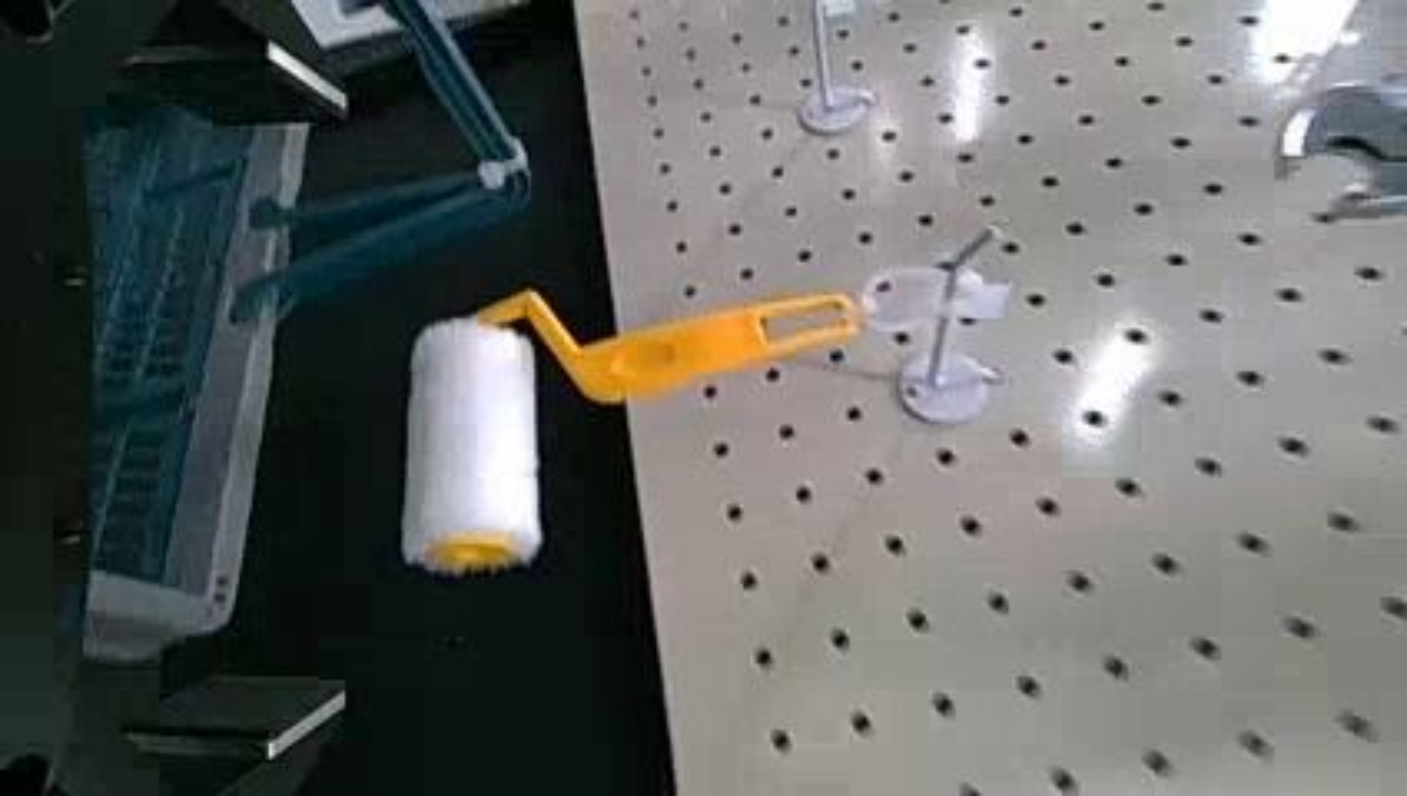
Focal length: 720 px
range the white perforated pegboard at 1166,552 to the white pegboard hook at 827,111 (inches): 10.3
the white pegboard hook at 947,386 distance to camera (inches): 11.5
